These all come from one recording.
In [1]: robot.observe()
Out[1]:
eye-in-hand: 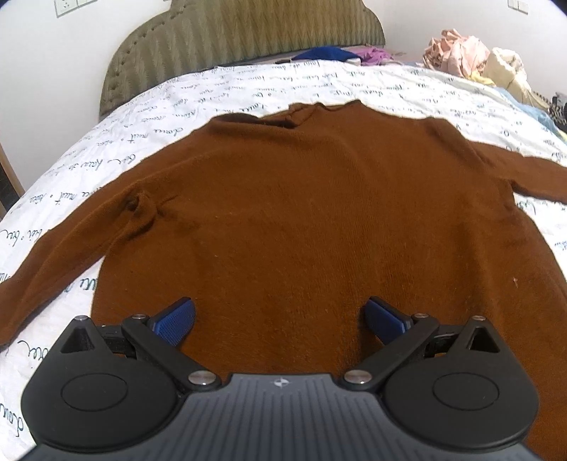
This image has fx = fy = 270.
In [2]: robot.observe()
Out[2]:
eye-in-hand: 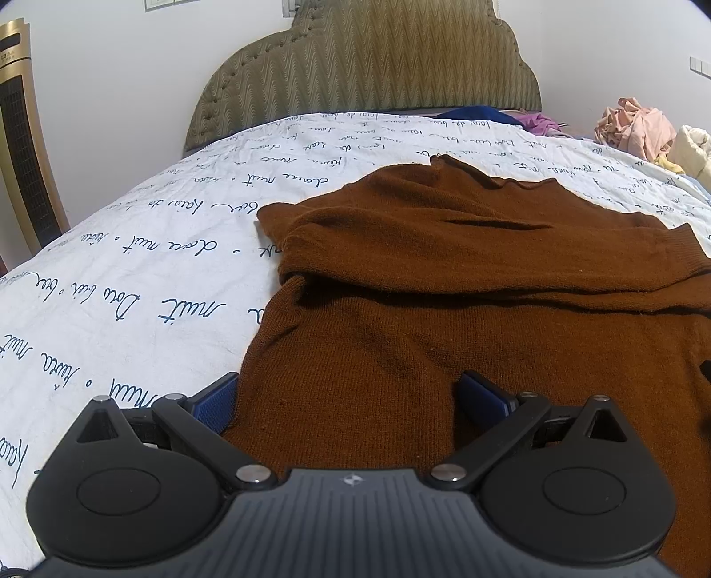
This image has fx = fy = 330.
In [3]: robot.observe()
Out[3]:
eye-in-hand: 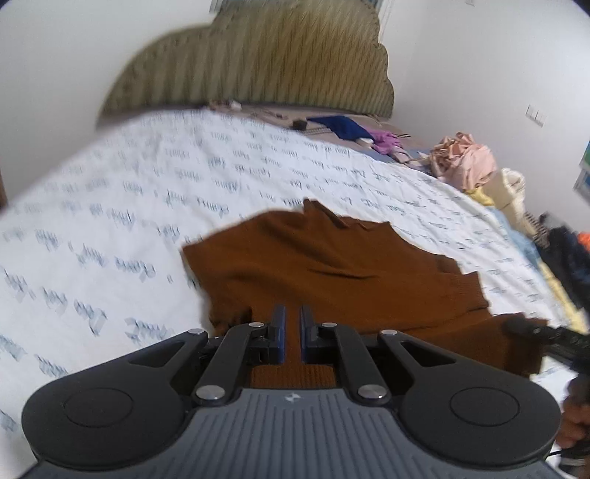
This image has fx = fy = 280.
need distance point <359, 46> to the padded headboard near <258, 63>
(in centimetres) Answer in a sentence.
That's roughly 77.2 centimeters.
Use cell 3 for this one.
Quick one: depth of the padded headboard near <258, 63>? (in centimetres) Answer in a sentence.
I'd estimate 99.8 centimeters.
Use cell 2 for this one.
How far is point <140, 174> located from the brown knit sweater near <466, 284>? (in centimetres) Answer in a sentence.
My estimate is 100.9 centimeters.
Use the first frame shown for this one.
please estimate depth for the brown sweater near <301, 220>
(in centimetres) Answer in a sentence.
The brown sweater near <301, 220> sits about 20.4 centimeters away.
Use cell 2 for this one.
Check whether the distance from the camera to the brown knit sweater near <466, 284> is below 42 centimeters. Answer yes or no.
yes
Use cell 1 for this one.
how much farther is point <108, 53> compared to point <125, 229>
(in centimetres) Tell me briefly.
47.2 centimeters more distance.
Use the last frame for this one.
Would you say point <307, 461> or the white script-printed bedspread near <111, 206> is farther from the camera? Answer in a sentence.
The white script-printed bedspread near <111, 206> is the farther one.
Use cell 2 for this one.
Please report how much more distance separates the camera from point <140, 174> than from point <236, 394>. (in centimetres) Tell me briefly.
Roughly 67.8 centimeters farther from the camera.
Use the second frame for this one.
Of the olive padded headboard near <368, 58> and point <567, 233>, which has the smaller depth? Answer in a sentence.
Point <567, 233> is in front.
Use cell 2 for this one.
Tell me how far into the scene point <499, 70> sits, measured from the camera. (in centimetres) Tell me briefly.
Approximately 137.7 centimeters.
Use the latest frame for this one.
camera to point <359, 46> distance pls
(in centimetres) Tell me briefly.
About 132.4 centimeters.
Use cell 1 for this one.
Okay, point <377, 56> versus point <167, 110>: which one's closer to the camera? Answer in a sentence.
Pretty sure it's point <167, 110>.
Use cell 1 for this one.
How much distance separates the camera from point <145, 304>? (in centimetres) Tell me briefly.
Close to 15.6 centimeters.
